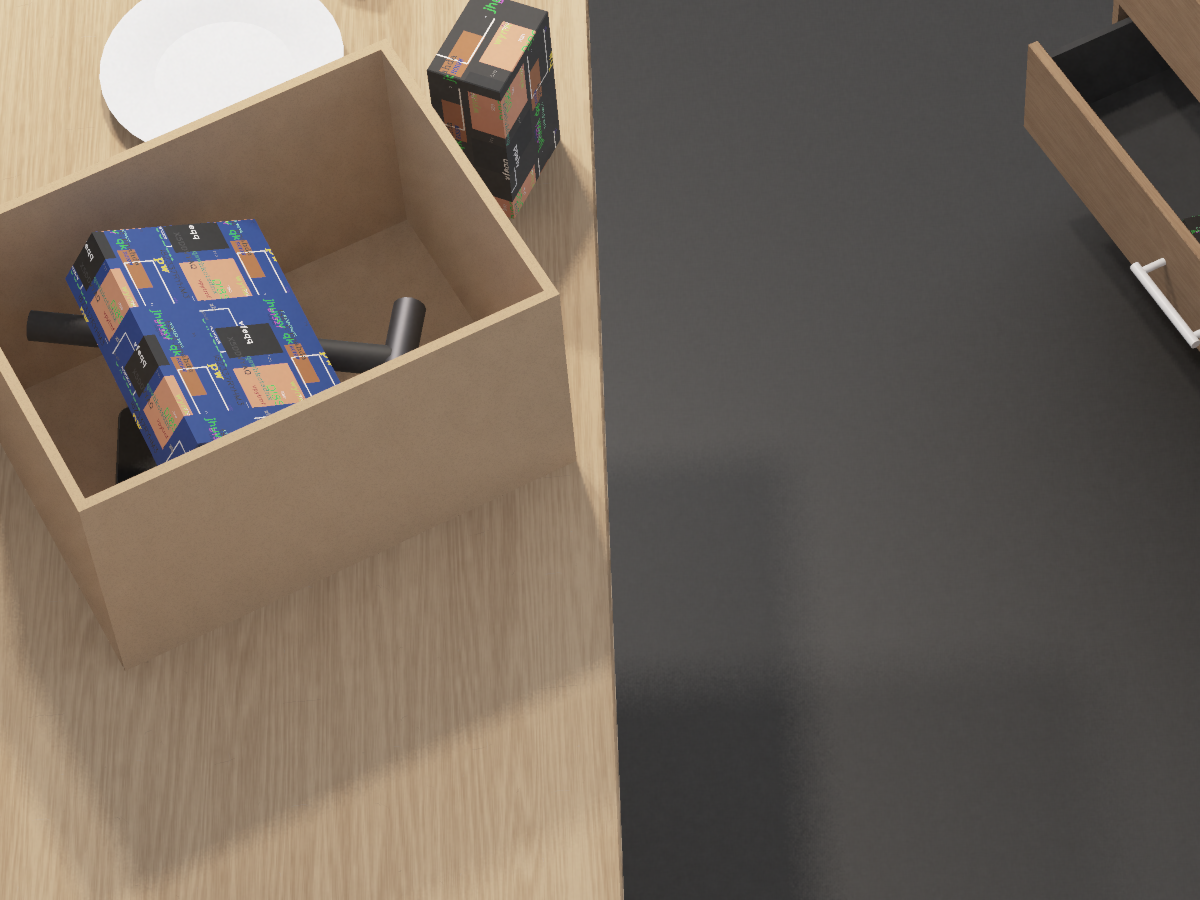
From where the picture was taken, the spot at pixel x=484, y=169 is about 3.2 metres away.
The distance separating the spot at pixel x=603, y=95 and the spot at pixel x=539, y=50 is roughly 1.3 metres.
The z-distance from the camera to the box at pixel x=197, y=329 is 2.9 metres.
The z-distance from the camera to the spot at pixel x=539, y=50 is 3.2 metres.
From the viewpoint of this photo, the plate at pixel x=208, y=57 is 3.4 metres away.
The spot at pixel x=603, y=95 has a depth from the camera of 4.5 metres.
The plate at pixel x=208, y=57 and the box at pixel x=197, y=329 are 0.5 metres apart.
